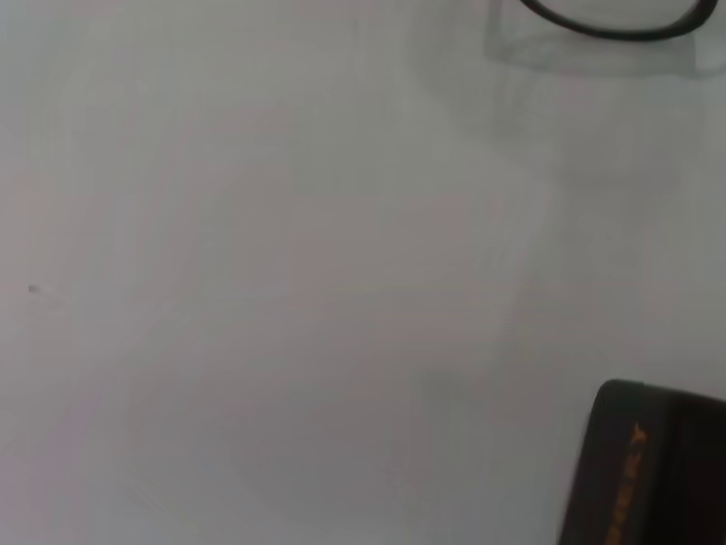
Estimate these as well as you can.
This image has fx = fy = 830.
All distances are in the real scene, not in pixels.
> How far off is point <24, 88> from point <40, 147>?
3.5 cm
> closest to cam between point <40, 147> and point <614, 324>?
Point <614, 324>
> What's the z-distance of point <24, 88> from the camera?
40.2 cm
